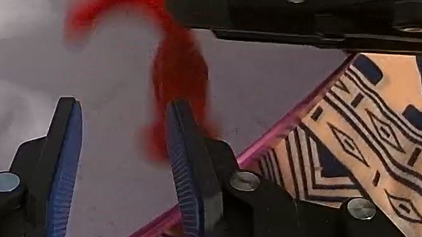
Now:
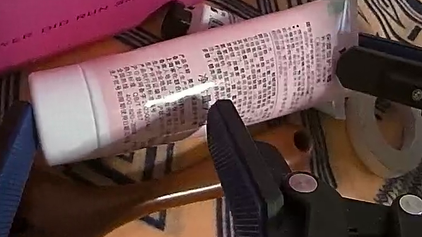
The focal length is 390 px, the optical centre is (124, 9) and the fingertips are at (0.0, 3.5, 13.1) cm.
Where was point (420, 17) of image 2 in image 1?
[420, 136]
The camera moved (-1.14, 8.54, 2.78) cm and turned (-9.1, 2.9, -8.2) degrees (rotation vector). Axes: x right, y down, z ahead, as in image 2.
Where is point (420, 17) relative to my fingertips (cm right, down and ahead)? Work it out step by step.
Match in image 1: (420, 136)
Lens distortion: too large to triangulate
Depth by eye ≈ 22.7 cm
Right of the camera ≈ 21.9 cm
Down from the camera ≈ 0.6 cm
Offset = (right, down, depth) − fingertips = (21.9, 0.6, 22.7) − (0.0, 3.5, 13.1) = (21.9, -2.9, 9.6) cm
Between the fingers? no
